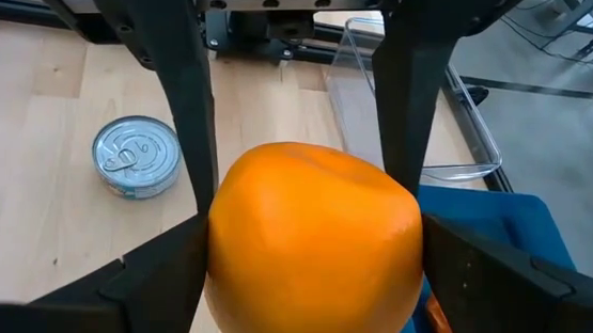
the point at x=236, y=326 camera depth = 3.7 in
the point at x=224, y=233 camera depth = 3.8 in
the point at x=118, y=235 camera depth = 13.2 in
the point at x=80, y=96 camera depth = 15.4 in
